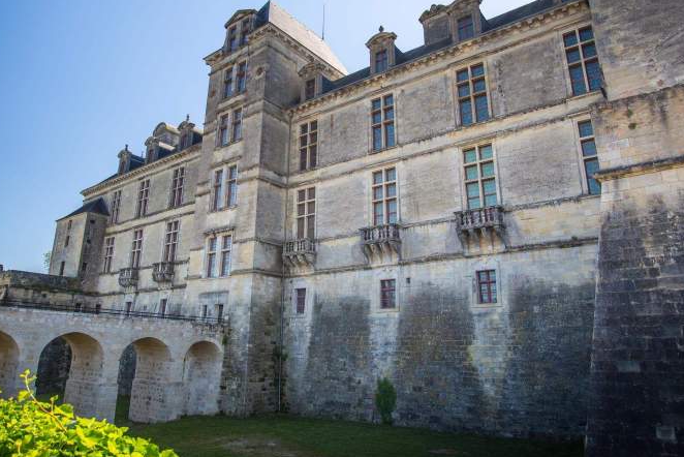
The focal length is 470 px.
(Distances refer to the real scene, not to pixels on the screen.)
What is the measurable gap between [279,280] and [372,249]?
5.18 m

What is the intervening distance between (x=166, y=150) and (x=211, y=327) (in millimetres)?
15946

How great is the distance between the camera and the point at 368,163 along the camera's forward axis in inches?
790

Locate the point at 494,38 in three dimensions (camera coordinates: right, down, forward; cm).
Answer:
(581, -727, 1747)

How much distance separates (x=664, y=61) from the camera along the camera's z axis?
35.1ft

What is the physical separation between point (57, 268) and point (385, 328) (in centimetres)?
2617

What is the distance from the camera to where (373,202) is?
64.4 feet

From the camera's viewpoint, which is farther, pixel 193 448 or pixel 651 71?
pixel 193 448

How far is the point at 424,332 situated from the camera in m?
17.0

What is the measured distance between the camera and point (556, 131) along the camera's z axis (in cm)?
1559

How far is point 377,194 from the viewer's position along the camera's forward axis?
64.6 ft

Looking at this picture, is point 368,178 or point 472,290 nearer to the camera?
point 472,290

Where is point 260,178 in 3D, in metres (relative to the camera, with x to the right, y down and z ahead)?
(-3.83, -2.39, 21.64)

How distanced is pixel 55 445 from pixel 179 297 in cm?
2328

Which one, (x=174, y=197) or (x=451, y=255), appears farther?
(x=174, y=197)

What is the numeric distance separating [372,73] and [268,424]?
15162 millimetres

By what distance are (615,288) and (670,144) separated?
3.33 metres

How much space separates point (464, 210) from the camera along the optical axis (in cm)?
1683

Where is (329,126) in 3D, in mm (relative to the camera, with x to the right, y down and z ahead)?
(-642, -4918, 22035)

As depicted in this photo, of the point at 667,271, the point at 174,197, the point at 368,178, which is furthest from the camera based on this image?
the point at 174,197

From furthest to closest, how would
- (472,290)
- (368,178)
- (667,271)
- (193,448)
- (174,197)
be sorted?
(174,197) > (368,178) > (472,290) > (193,448) > (667,271)

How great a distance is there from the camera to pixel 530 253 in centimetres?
1539

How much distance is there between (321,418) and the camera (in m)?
18.7
